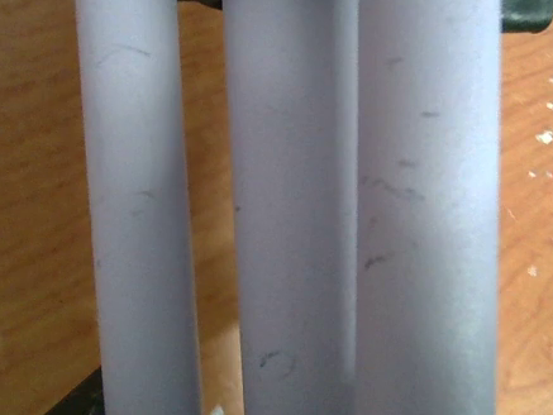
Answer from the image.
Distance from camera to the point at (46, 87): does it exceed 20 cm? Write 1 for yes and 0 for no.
0

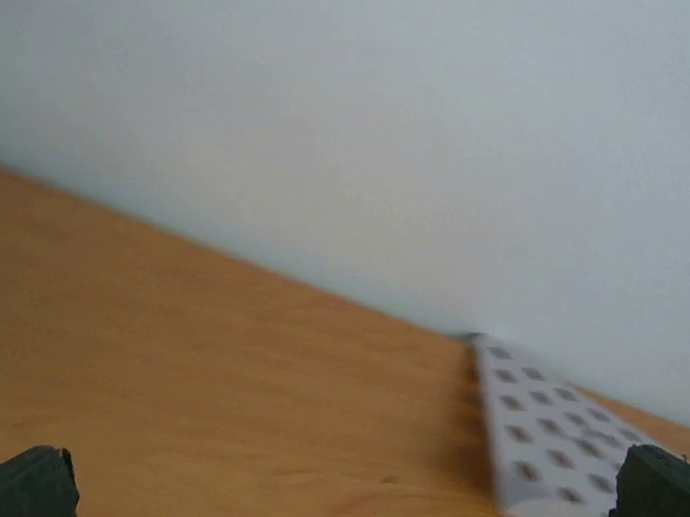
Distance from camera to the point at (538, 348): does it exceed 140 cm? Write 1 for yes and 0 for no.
0

